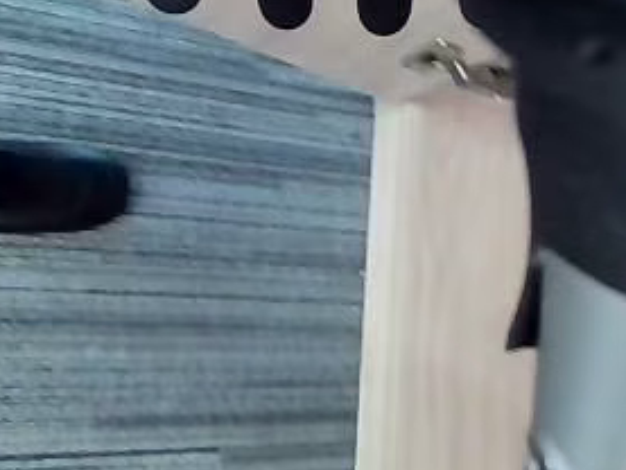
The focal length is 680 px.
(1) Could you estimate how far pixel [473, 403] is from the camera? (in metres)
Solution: 0.59 m
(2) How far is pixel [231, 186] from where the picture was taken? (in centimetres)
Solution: 59 cm
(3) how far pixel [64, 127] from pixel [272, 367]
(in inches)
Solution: 10 in
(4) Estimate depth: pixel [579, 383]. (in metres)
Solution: 0.06 m
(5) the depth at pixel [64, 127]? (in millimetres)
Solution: 550 mm
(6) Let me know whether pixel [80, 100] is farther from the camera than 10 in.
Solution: Yes
